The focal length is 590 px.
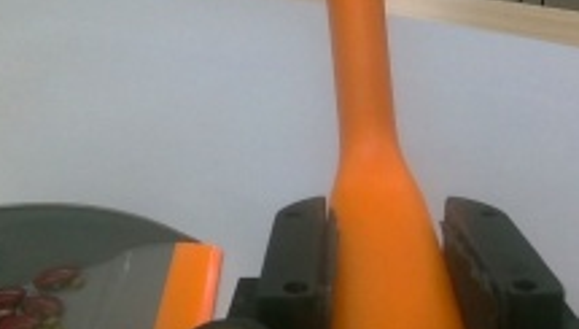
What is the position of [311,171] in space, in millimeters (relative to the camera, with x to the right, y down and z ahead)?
(10, 3, 262)

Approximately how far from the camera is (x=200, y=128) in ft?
0.990

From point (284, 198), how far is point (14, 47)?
10.04 inches

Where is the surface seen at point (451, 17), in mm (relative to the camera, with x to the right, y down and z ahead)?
(118, -106, 425)

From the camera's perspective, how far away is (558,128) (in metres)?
0.268

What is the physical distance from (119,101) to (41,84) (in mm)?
59

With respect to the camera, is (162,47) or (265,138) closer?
(265,138)

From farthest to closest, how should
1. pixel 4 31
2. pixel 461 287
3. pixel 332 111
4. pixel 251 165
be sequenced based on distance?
pixel 4 31 → pixel 332 111 → pixel 251 165 → pixel 461 287

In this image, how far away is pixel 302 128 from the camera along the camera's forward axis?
0.291 m

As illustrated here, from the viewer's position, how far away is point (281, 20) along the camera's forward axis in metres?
0.400

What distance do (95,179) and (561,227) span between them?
202mm

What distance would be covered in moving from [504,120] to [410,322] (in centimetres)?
21.7

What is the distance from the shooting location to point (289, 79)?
0.333 metres

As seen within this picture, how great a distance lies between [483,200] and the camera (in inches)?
9.20

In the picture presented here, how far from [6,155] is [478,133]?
9.03 inches

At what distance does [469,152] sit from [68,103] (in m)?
0.218

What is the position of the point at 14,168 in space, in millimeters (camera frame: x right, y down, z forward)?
(-130, 3, 289)

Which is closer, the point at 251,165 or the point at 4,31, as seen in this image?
the point at 251,165

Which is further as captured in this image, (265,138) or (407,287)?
(265,138)

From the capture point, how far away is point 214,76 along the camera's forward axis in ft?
1.131

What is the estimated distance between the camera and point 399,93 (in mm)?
309

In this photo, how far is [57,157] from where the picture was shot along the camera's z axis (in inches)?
11.57

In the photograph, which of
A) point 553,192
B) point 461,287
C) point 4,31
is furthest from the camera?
point 4,31
